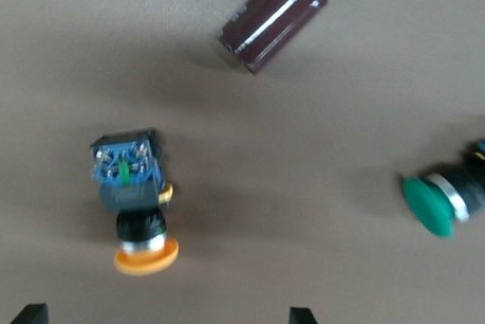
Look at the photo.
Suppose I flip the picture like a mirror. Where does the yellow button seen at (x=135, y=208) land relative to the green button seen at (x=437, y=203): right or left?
right
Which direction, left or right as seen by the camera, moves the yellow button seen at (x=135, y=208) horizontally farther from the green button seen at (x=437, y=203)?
left
